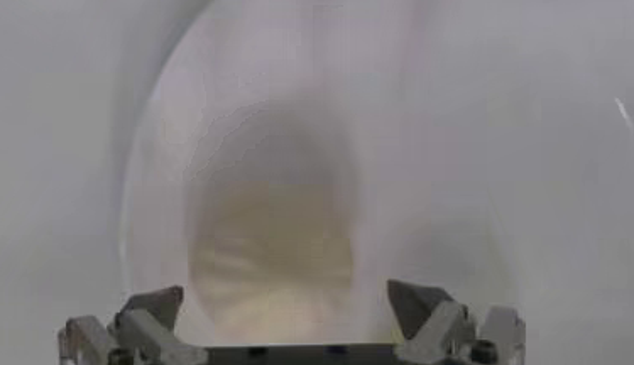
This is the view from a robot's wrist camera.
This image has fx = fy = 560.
pixel x=431, y=107 depth from viewpoint = 11.5 inches
pixel x=169, y=115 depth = 10.2 inches
pixel x=431, y=107 to pixel x=457, y=127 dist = 0.7 inches
